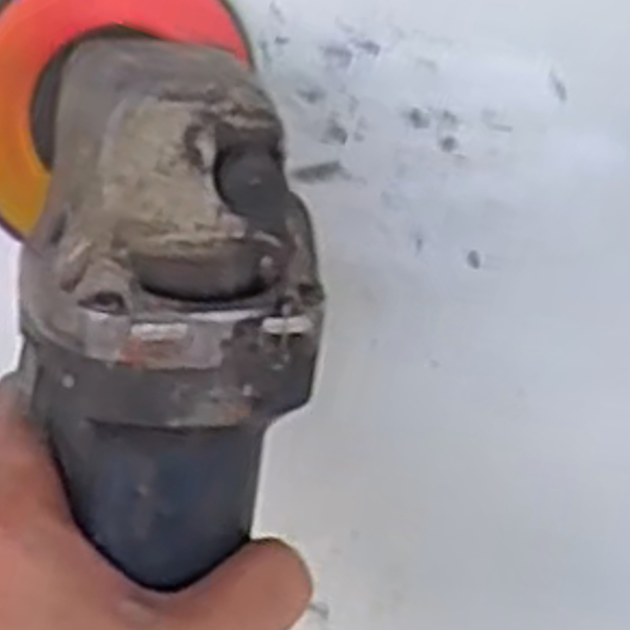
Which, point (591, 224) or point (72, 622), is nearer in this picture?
point (72, 622)

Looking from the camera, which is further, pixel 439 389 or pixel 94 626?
pixel 439 389

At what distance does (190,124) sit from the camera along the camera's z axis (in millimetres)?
330

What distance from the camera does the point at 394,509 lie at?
51.1cm

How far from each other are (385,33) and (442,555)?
0.705ft

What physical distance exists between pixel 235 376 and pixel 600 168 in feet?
0.504

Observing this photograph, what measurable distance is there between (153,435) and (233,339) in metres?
0.033

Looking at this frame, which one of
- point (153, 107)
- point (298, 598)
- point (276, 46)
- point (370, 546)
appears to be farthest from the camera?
point (370, 546)

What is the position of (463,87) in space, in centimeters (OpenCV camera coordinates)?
(4.4, -6.8, 41.2)

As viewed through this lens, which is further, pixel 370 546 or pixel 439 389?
pixel 370 546

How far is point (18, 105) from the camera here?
376mm

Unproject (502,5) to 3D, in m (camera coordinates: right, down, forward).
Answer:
(0.054, -0.089, 0.399)

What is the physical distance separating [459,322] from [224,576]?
14.2 cm

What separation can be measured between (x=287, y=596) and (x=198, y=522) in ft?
0.104

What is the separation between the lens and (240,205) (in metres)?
0.335

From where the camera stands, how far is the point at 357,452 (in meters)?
0.487

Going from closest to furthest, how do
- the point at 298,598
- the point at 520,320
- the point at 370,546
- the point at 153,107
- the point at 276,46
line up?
the point at 153,107, the point at 298,598, the point at 276,46, the point at 520,320, the point at 370,546

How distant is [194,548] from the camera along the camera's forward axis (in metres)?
0.351

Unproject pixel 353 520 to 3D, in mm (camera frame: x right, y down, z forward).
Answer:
(15, 79, 511)

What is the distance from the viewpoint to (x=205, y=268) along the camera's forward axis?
337mm

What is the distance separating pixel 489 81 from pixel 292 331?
12.2 cm

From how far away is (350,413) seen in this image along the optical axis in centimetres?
47.6

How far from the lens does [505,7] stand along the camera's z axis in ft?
1.310
